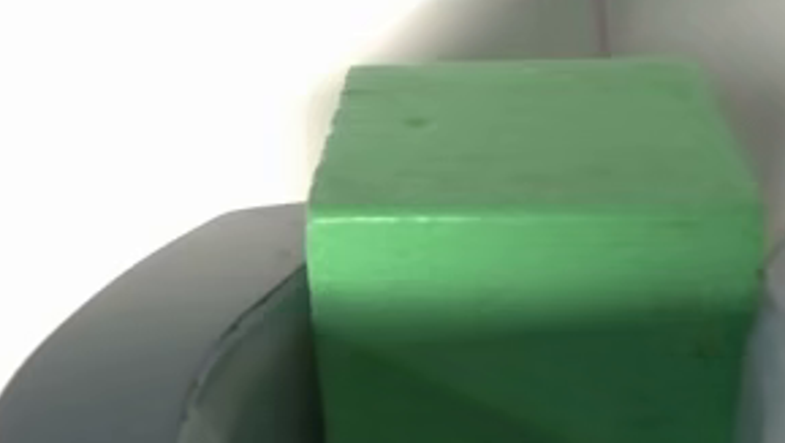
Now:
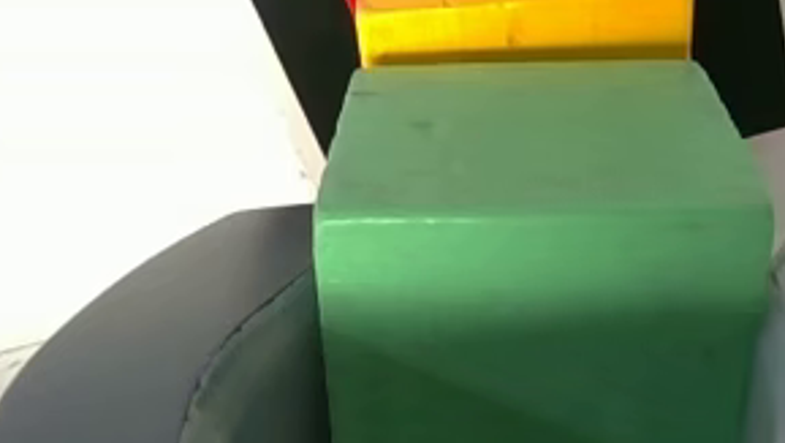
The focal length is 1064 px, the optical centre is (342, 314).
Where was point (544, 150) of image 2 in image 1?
moved
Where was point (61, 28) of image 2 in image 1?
out of view
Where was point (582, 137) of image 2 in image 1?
moved
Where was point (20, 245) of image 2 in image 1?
out of view
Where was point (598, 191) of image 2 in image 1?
moved
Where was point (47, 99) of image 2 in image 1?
out of view
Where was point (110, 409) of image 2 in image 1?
on the gripper
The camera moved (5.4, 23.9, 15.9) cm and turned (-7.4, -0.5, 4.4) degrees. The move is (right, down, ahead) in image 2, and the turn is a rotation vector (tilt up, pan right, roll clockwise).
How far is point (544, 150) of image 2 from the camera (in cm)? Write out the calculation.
In image 1: it moved, so can't triangulate
Depth by eye ≈ 9.7 cm
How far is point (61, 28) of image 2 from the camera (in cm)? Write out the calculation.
In image 1: out of view, so can't triangulate
Depth by eye ≈ 21.9 cm
